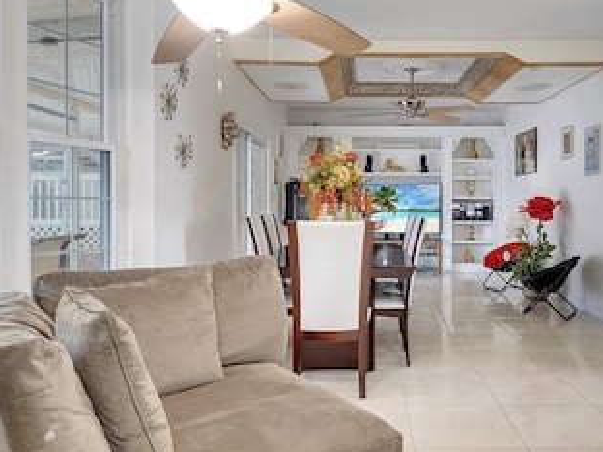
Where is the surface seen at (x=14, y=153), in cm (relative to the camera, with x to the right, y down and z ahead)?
(-120, -32, 243)

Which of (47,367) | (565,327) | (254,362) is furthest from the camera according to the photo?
(565,327)

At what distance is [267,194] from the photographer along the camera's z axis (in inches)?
296

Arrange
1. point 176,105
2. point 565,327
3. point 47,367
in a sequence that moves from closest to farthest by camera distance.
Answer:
point 47,367
point 176,105
point 565,327

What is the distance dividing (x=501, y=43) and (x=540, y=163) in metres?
2.65

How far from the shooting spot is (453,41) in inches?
186

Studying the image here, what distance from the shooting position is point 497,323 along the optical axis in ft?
16.2

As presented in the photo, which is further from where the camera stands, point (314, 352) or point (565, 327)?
point (565, 327)

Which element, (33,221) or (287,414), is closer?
(287,414)

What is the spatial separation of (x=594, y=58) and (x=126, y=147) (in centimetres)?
413

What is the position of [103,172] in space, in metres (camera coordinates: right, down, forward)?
(-1.10, -0.31, 3.17)

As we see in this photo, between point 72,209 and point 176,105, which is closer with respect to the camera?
point 72,209

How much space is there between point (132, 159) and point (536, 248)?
4373 mm

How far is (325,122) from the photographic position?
28.8 feet

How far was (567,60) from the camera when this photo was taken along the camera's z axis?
4.65 metres

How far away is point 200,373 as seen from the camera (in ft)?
6.82

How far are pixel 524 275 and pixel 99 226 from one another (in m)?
4.28

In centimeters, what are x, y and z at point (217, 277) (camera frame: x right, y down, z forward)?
(-34, 21, 232)

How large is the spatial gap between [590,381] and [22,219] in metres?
3.32

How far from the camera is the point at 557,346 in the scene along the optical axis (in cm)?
411

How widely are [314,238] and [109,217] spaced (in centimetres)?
118

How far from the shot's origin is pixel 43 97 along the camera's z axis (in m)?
2.70

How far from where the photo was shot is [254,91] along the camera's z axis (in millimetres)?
6197
